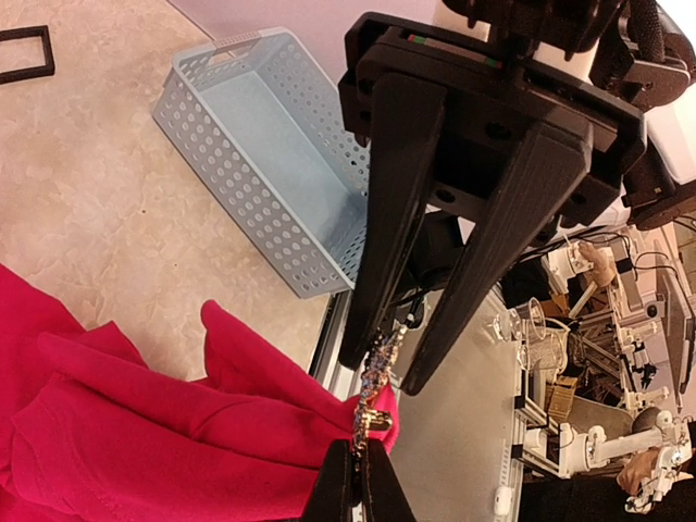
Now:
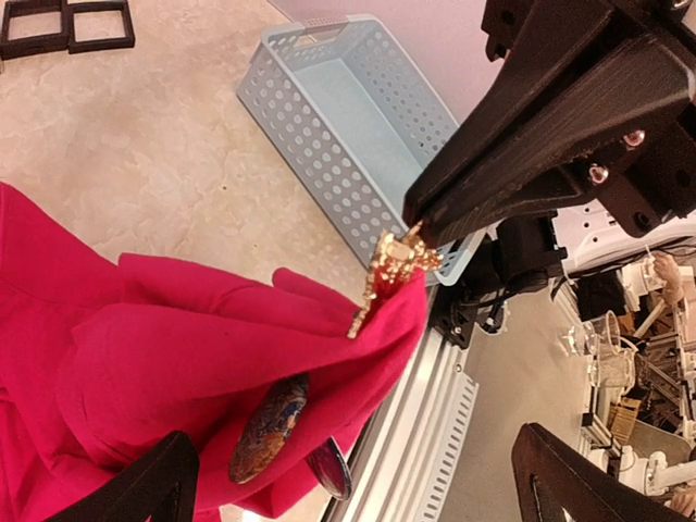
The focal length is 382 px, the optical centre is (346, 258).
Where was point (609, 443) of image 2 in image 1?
[545, 422]
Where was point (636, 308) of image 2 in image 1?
[565, 290]
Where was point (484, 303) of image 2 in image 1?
[403, 301]
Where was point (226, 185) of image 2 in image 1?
[145, 208]
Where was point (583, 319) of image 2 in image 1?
[508, 306]
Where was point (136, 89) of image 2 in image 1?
[57, 118]
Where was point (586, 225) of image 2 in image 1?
hidden
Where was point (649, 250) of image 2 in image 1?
[568, 239]
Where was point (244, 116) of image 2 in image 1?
[160, 138]
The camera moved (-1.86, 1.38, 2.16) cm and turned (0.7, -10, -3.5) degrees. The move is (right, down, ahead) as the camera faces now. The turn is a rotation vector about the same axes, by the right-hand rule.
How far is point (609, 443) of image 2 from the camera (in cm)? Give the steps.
In image 1: (545, 422)
Lens distortion: too large to triangulate
Depth: about 64.6 cm
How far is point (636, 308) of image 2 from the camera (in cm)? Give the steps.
In image 1: (565, 290)
Lens distortion: too large to triangulate
Depth: about 103.2 cm
